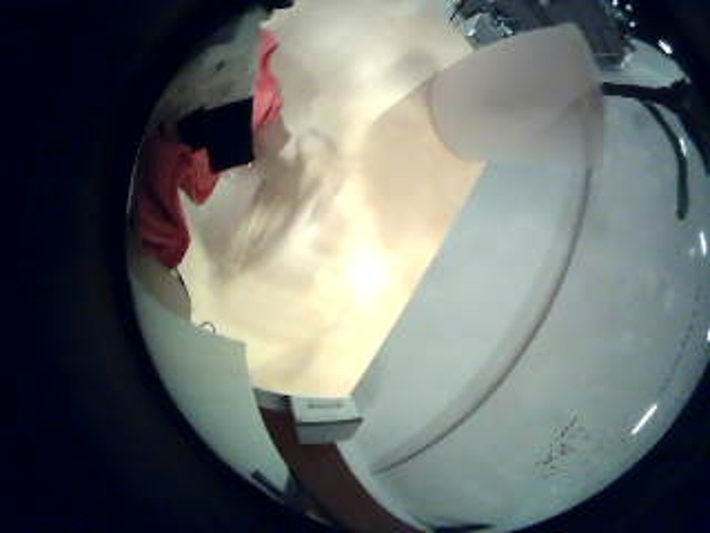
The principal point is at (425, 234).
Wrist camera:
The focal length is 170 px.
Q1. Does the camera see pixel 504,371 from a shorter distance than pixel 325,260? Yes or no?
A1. no

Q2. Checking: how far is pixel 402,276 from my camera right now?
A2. 0.257 m

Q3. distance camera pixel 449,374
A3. 0.551 m

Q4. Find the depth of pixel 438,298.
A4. 0.740 m

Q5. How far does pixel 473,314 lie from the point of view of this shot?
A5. 0.615 m

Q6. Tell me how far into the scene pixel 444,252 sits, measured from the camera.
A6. 0.829 m

